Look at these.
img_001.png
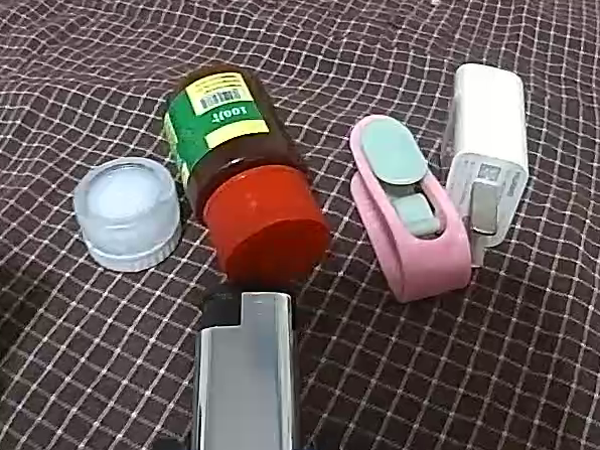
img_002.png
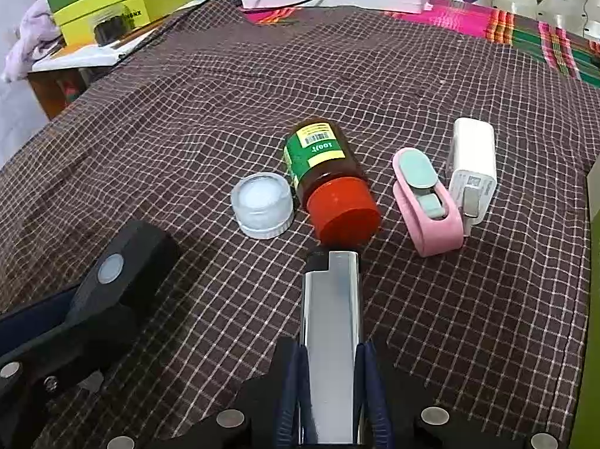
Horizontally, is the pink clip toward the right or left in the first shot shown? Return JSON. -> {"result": "right"}
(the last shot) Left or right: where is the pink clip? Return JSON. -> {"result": "right"}
